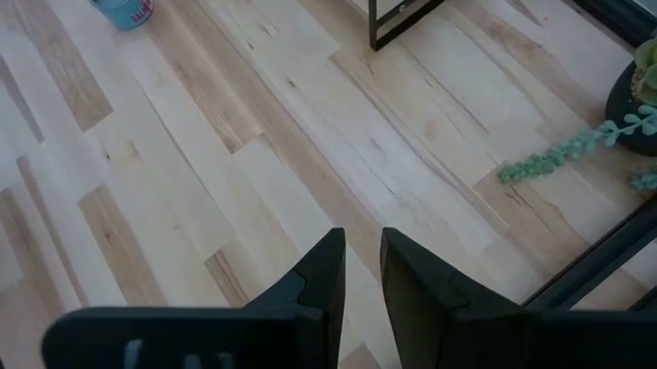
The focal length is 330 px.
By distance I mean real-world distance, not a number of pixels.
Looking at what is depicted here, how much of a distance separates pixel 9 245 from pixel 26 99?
7.50 inches

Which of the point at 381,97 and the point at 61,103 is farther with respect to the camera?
the point at 61,103

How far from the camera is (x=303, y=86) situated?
1.253 feet

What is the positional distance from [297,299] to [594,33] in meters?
0.451

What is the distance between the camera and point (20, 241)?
0.380 meters

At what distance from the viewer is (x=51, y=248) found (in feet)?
1.222

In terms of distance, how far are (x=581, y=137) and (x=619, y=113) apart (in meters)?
0.035

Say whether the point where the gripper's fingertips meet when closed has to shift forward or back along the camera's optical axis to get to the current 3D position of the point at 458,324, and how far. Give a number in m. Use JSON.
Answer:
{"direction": "back", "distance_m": 0.055}

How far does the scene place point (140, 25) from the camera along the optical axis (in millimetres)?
435

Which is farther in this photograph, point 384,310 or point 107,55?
point 107,55

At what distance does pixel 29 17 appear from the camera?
1.521 ft

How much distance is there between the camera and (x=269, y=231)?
345 millimetres

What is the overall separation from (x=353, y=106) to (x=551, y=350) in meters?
0.350

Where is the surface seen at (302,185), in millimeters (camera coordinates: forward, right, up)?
(353, -33, 3)

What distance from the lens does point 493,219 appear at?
12.61 inches

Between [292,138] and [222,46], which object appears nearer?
[292,138]

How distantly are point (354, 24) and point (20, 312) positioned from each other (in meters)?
0.497

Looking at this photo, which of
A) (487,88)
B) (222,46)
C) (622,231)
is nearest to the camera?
(622,231)

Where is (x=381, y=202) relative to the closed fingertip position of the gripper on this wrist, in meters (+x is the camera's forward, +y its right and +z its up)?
(0.229, 0.039, 0.004)

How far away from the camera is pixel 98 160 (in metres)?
0.393

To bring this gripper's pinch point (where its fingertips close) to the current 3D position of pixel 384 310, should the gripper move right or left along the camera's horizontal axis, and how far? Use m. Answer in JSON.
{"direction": "right", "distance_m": 0.038}

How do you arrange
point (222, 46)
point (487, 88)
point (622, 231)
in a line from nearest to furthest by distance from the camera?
point (622, 231)
point (487, 88)
point (222, 46)

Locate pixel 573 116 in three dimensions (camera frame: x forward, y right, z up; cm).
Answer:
(33.4, 24.5, 7.3)

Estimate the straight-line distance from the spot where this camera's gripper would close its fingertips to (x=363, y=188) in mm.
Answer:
237

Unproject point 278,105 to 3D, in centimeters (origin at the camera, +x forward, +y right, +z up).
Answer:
(38.0, -6.2, 9.6)

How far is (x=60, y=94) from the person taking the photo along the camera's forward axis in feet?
1.392

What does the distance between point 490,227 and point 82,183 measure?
455 mm
